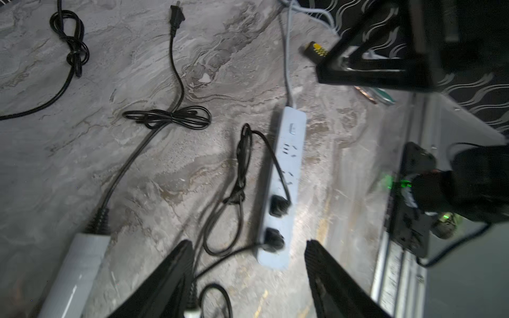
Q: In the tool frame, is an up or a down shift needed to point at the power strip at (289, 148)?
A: down
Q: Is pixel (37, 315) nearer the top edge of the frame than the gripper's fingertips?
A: no
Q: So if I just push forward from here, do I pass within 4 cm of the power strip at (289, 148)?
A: no
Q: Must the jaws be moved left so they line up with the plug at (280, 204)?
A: no
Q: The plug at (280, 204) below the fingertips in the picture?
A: no
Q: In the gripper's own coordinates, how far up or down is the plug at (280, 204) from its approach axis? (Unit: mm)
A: 80 mm down
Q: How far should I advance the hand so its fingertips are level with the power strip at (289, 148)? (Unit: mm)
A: ~193 mm
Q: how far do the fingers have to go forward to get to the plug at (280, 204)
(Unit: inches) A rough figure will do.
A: ~5 in
